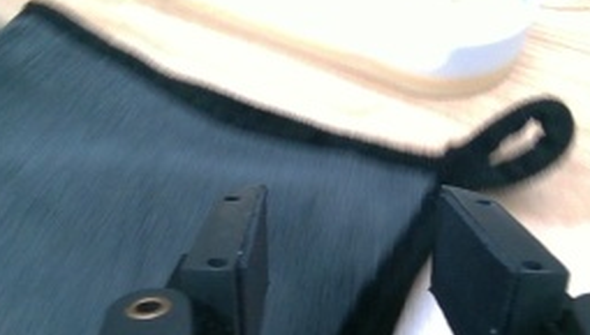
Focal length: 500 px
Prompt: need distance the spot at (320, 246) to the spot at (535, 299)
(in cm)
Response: about 7.5 centimetres

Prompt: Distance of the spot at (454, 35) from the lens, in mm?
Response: about 193 millimetres

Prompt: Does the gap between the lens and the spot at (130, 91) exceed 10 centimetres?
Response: yes

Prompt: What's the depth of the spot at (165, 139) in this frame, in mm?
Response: about 176 millimetres

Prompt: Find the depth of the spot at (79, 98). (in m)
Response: about 0.190 metres

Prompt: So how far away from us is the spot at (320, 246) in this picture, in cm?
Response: about 13.8 centimetres

